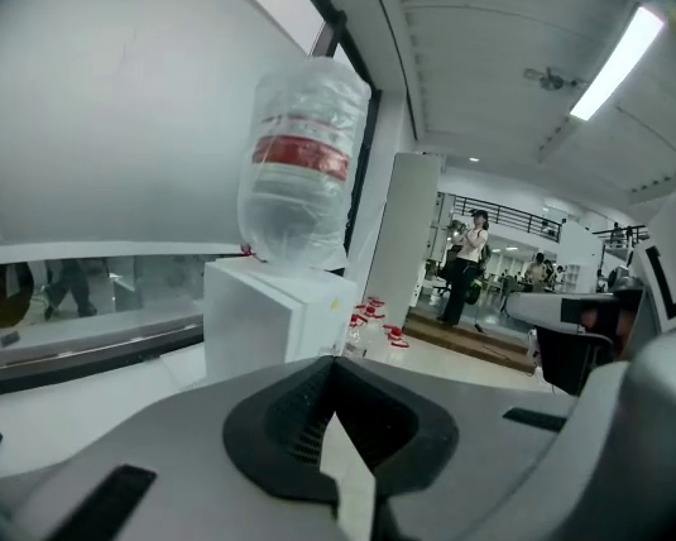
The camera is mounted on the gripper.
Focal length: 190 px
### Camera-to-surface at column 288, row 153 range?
302 millimeters.

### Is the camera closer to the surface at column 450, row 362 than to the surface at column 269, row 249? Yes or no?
No

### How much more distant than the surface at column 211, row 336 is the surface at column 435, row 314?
About 2082 millimeters.

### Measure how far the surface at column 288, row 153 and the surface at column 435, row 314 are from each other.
Roughly 2744 millimeters in a straight line.

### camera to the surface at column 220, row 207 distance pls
711 millimeters or so.

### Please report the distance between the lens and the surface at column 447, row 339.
Approximately 1992 millimeters.

